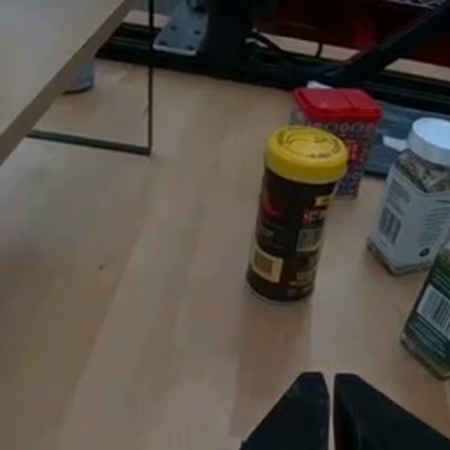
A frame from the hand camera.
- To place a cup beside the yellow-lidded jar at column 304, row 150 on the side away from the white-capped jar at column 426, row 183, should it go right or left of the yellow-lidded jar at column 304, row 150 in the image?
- left
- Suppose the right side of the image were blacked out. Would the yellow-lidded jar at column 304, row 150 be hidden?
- yes
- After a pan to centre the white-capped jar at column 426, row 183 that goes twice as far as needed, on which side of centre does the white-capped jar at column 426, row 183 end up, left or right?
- left
